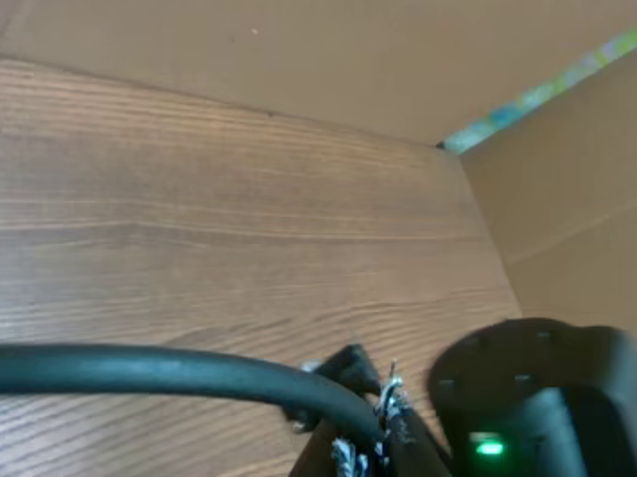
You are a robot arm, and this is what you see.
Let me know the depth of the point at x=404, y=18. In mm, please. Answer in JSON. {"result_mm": 628}
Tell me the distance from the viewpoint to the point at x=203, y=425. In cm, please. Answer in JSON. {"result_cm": 49.1}
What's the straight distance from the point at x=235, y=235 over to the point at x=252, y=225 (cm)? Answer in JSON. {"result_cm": 2.8}
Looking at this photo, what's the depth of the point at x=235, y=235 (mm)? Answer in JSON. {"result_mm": 601}
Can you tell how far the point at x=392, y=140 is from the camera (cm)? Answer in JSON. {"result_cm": 89.1}
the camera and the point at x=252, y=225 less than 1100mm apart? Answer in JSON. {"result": true}
